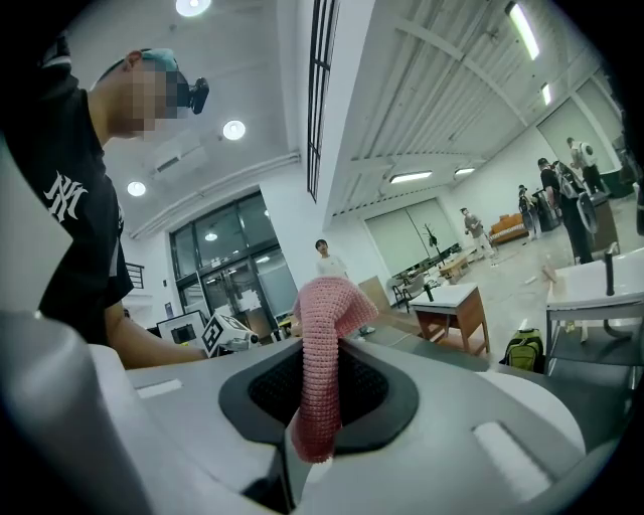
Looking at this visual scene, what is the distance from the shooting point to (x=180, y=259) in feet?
12.04

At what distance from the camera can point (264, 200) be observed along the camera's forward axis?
13.969 ft

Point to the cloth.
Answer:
(323, 361)

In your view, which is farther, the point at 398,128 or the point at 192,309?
the point at 192,309

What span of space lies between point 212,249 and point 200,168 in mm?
2331

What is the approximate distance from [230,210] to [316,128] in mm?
3412

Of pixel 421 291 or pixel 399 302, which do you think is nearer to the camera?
pixel 421 291

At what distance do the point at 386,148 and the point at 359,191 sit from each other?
1.26 m

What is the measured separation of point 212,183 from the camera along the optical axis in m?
3.58

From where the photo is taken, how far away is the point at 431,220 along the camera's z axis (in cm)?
451.6

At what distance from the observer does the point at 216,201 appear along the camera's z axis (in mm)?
3773

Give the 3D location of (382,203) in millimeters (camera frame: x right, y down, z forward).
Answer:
(1913, -1806, 4320)

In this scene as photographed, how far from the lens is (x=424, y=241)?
4350mm

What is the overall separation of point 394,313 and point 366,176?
3.03m

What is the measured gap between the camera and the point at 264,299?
382.5 centimetres

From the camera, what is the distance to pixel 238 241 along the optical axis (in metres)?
3.99

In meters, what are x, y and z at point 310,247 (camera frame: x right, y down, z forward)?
(-0.267, -0.371, 3.917)

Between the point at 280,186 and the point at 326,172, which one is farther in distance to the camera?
the point at 280,186
